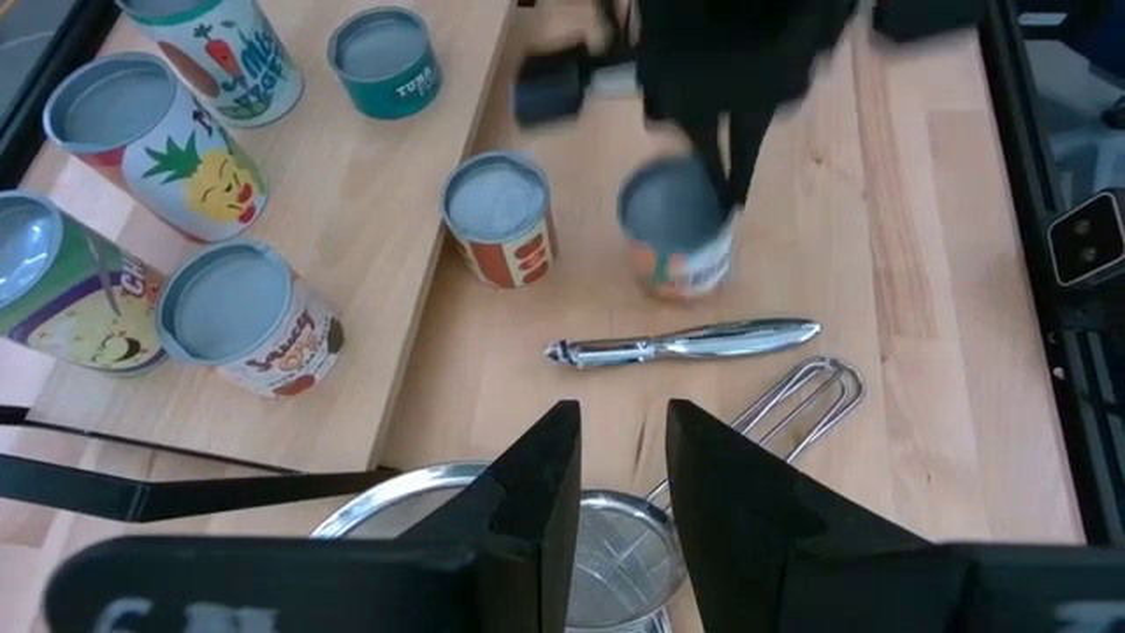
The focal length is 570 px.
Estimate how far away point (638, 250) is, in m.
0.318
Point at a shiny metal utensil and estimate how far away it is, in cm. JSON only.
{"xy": [732, 340], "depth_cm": 34.0}
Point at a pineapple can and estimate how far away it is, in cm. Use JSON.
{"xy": [127, 120], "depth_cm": 28.3}
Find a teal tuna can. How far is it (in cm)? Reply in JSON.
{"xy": [380, 50], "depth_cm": 35.8}
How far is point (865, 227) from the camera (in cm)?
37.1
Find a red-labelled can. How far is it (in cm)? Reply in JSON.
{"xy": [498, 194], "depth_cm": 33.9}
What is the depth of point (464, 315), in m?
0.362
